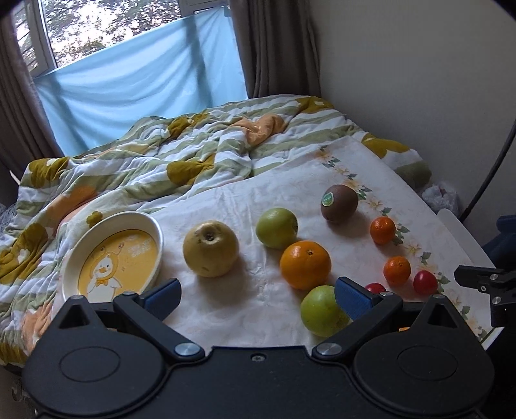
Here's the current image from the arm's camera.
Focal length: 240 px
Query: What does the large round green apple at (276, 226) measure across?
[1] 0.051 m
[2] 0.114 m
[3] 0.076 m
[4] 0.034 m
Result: 1
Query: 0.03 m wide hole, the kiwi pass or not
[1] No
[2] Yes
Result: 1
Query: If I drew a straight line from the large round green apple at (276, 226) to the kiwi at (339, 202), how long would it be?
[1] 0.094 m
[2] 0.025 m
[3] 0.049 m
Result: 1
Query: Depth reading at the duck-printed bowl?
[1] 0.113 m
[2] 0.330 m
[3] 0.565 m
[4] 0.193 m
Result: 2
